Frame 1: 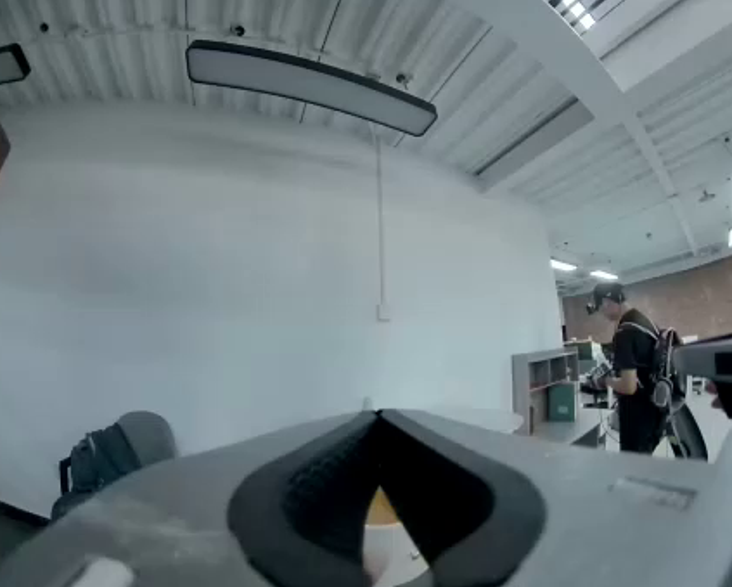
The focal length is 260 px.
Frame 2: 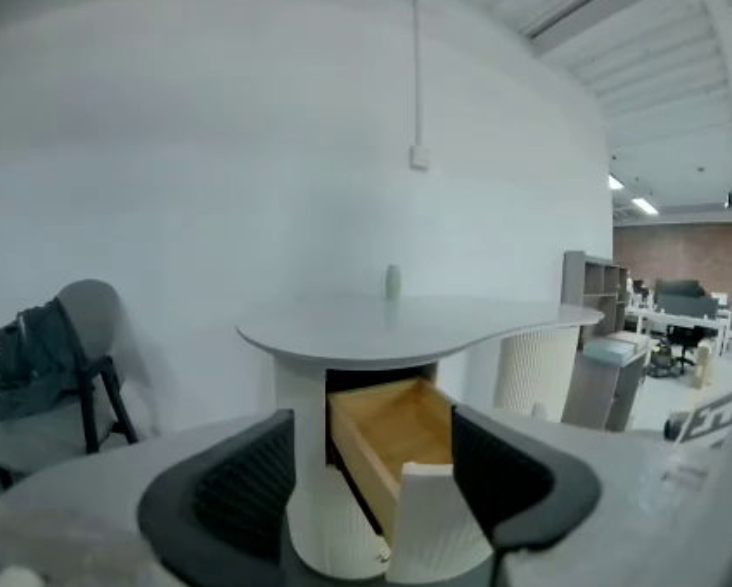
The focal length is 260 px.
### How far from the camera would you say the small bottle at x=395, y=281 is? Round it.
Roughly 3 ft

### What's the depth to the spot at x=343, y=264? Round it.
Roughly 3 ft

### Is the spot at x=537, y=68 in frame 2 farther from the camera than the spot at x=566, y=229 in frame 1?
No

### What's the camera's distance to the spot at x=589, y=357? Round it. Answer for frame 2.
Roughly 4 ft

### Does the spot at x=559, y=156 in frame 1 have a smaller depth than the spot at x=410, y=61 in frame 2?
No

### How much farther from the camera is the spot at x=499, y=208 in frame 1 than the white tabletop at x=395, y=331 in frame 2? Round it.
5 ft

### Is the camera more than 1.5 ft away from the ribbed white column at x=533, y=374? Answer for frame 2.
Yes

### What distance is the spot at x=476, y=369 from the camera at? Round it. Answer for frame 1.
Roughly 5 ft

